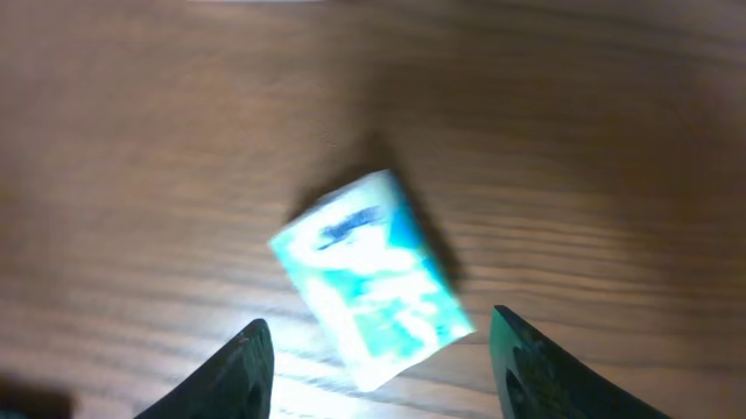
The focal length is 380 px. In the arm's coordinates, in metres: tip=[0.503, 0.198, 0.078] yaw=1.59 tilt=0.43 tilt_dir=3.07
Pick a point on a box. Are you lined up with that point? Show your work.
Box: pixel (373, 279)
Going straight down, the gripper lands at: (364, 301)
Gap right in the image ≈ 0.003 m
Gap up in the image ≈ 0.009 m
Image right, in the arm's axes = (cos(yaw), sin(yaw)) = (cos(1.59), sin(1.59)) = (-0.019, 1.000)
Image up, in the arm's axes = (-sin(yaw), cos(yaw)) = (-1.000, -0.019)
Move = gap right × image right + gap up × image up = 0.003 × (-0.019, 1.000) + 0.009 × (-1.000, -0.019) = (-0.009, 0.003) m
Goal = tip + move = (0.503, 0.198) + (-0.009, 0.003) = (0.494, 0.201) m
Length of the move = √((-0.009)² + 0.003²) = 0.009 m
Lined up (within 0.02 m)? 0.009 < 0.02, so yes
